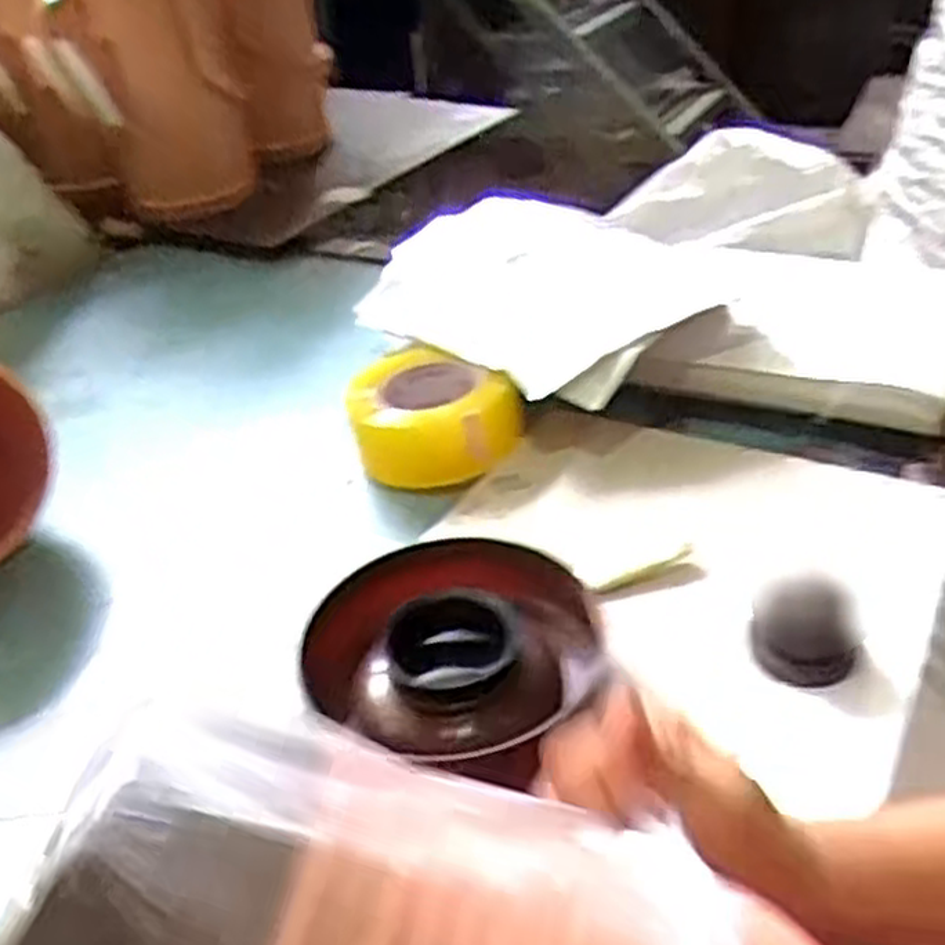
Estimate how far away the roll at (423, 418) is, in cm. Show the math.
Endpoints: (346, 415), (524, 415)
True size ≈ 13.2 cm
Apparent size = 524 - 346 = 178 px
Focal length ≈ 1000 px
Distance from the camera = focal length · true size / apparent size = 1000 · 13.2 / 178 = 74.2 cm
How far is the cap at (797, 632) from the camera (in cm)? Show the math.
Endpoints: (805, 575), (805, 688)
True size ≈ 6.1 cm
Apparent size = 688 - 575 = 113 px
Distance from the camera = focal length · true size / apparent size = 1000 · 6.1 / 113 = 54.0 cm
